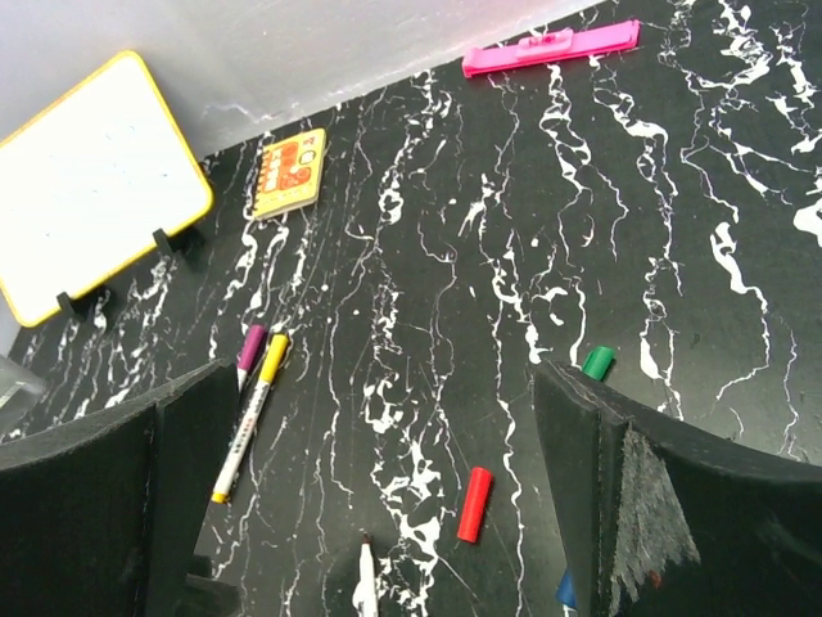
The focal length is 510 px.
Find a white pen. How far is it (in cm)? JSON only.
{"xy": [366, 588], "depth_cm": 30.9}
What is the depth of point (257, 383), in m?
0.435
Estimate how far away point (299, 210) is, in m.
0.522
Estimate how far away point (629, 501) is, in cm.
8.8
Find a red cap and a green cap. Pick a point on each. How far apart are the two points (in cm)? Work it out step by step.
Red cap: pixel (480, 476), depth ≈ 30.3 cm
Green cap: pixel (600, 356), depth ≈ 30.7 cm
Gap across the image ≈ 10.2 cm
Depth gap = 30.7 − 30.3 = 0.4 cm
Total distance = √(gap across the image² + depth gap²) = √(10.2² + 0.4²) = 10.2 cm
